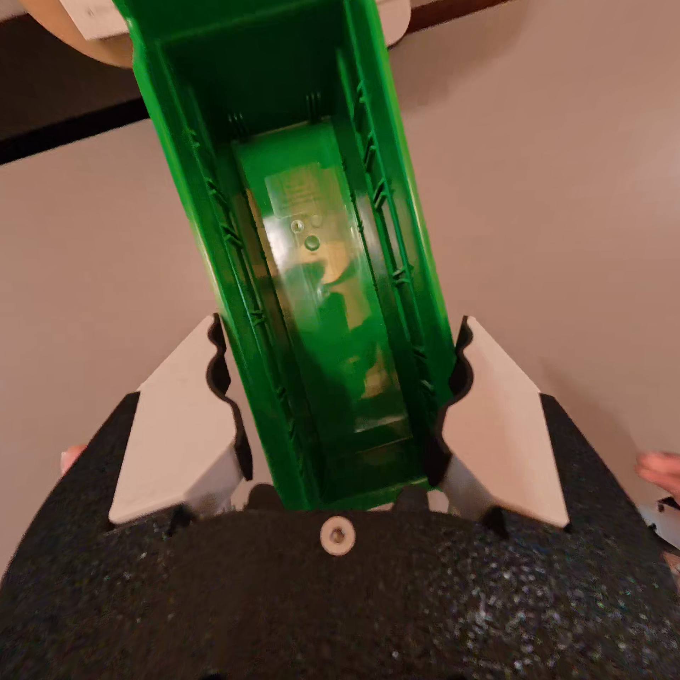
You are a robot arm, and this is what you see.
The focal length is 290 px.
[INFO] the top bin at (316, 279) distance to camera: 22.4 centimeters.
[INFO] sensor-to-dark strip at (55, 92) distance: 27.5 centimeters.
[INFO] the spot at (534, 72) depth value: 28.9 centimeters.
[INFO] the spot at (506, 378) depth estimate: 9.1 centimeters.
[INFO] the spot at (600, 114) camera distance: 29.6 centimeters.
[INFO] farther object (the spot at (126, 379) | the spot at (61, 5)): The spot at (126, 379).
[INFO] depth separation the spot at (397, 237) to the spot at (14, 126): 12.2 centimeters.
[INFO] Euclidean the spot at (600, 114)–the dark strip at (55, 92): 54.5 centimeters.
